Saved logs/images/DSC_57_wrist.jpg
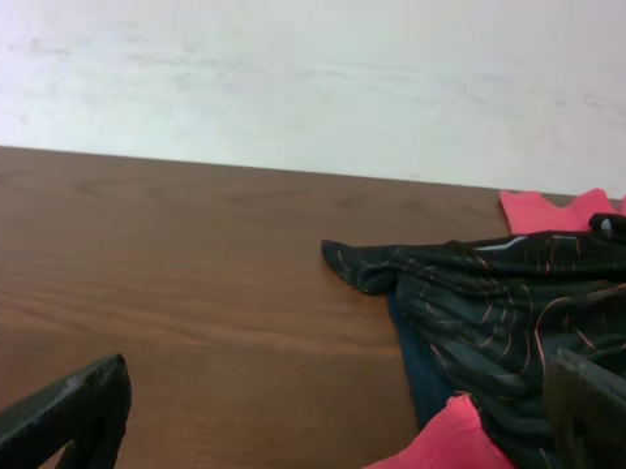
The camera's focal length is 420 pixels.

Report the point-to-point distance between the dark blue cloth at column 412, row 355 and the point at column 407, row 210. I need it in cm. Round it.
24 cm

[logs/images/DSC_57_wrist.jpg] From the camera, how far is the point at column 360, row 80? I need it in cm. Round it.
53 cm

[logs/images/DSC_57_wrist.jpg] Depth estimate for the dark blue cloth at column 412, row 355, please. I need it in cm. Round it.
32 cm

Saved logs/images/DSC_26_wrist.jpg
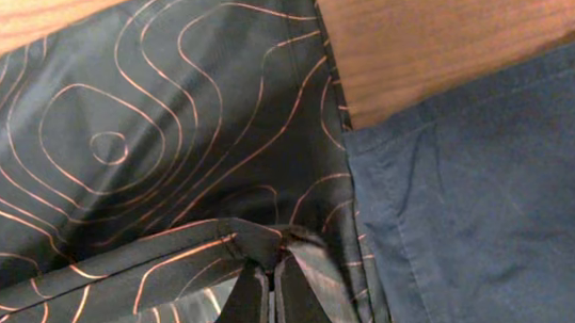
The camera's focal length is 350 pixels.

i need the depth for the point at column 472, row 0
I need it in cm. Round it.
18 cm

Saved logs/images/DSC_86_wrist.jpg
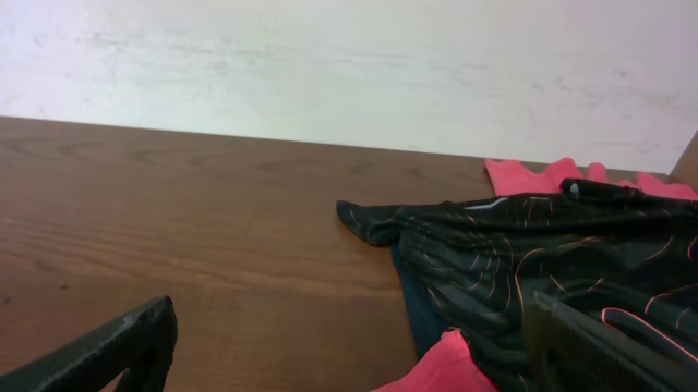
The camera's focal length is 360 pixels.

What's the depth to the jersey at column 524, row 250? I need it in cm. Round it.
37 cm

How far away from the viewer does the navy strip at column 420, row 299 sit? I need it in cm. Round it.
32 cm

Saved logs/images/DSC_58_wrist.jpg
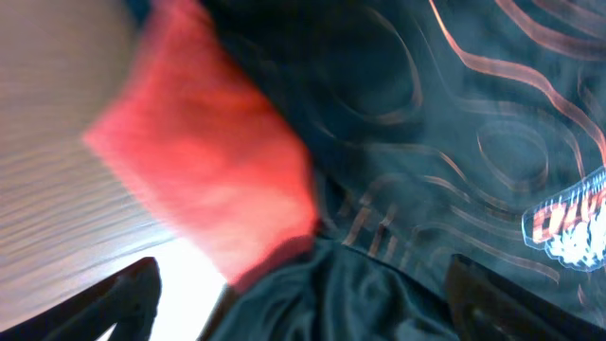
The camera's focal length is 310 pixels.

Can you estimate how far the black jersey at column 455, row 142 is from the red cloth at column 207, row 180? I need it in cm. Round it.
16 cm

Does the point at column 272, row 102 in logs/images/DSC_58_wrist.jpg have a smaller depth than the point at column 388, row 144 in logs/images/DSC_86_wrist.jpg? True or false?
true

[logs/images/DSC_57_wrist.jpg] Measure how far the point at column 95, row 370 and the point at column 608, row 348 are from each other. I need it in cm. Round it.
36 cm

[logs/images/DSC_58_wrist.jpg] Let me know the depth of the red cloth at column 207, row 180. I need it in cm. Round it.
17 cm

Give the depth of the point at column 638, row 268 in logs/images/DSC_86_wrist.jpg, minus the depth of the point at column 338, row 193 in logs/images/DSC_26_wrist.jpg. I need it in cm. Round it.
16 cm

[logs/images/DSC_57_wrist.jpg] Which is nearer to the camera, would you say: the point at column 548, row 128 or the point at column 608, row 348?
the point at column 608, row 348

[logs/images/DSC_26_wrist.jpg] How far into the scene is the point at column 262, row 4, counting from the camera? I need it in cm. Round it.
19 cm

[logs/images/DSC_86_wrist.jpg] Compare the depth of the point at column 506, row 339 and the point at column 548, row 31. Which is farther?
the point at column 548, row 31

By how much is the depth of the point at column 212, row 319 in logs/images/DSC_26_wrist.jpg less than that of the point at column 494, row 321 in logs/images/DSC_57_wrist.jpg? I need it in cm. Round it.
15 cm

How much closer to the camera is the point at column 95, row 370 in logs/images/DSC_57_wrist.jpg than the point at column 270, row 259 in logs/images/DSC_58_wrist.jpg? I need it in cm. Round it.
9 cm

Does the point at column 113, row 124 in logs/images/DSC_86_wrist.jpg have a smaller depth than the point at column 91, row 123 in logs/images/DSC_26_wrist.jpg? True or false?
false

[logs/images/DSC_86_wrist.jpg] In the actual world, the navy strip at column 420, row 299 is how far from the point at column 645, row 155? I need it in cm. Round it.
54 cm

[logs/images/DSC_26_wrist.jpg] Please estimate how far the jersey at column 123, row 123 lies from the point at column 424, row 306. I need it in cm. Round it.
20 cm

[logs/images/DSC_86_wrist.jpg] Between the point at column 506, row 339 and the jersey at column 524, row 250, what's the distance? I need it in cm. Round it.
12 cm

